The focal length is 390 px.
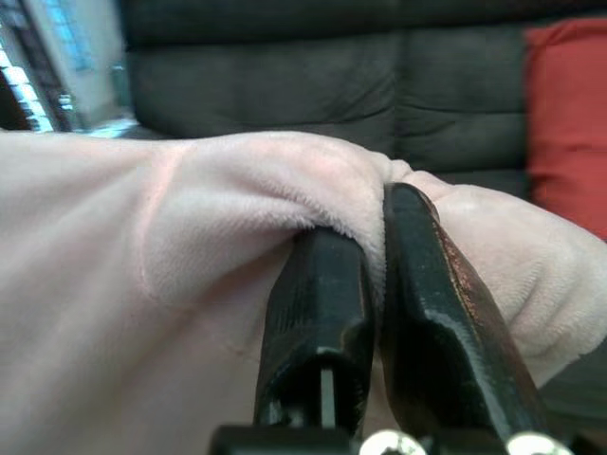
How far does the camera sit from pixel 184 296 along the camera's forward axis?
0.084 metres

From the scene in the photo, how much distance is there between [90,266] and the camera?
0.311 ft

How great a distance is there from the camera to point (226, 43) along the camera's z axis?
896 mm

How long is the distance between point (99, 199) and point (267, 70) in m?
0.858

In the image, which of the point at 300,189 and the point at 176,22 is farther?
the point at 176,22

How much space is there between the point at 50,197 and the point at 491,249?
0.114 m

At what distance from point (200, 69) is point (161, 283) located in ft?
3.028

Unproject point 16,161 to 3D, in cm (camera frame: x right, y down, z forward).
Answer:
(-8.2, -1.7, 11.0)

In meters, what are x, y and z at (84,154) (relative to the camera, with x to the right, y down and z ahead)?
(-0.065, -0.020, 0.114)

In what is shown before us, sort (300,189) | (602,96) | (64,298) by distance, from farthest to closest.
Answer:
1. (602,96)
2. (64,298)
3. (300,189)

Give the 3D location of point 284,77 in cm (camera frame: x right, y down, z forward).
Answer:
(-4.3, -33.1, 88.9)

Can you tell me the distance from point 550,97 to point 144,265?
0.946 metres

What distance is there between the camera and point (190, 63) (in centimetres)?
90.6

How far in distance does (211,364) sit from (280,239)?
0.136 ft

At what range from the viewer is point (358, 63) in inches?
34.70

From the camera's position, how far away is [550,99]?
80.2cm

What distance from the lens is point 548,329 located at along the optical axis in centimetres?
7.8

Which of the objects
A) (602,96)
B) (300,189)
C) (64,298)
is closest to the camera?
(300,189)

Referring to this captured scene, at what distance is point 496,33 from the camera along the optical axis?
847mm

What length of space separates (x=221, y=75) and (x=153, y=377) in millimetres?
903

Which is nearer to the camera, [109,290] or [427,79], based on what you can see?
[109,290]

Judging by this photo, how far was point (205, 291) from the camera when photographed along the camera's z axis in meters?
0.084

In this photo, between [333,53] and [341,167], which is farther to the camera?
[333,53]
